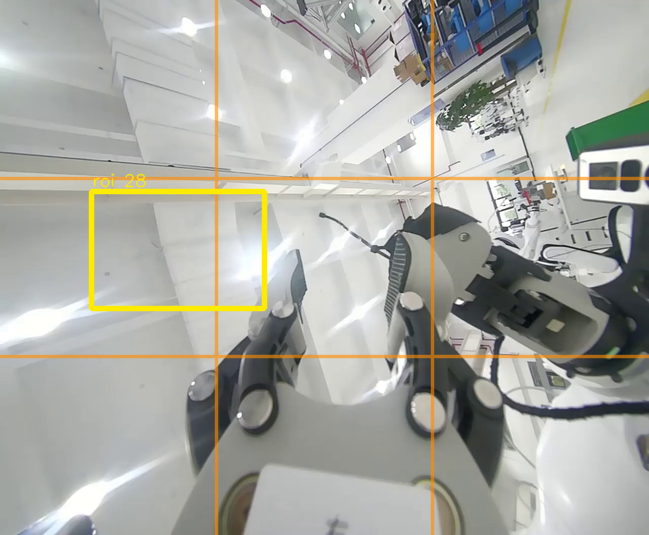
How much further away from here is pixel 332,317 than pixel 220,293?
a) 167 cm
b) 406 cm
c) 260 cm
a
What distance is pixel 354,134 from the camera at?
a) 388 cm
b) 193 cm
a
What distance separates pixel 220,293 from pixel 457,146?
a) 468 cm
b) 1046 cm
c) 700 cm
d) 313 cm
c
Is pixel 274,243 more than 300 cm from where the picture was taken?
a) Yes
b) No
a
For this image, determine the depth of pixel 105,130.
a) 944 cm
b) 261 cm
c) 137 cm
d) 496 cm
b
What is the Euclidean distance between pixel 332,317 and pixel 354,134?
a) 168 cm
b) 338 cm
b
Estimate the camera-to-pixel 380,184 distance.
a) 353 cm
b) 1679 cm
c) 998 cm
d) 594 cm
d
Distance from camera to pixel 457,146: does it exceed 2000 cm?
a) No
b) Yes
a
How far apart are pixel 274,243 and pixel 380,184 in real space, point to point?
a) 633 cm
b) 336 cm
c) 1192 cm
b
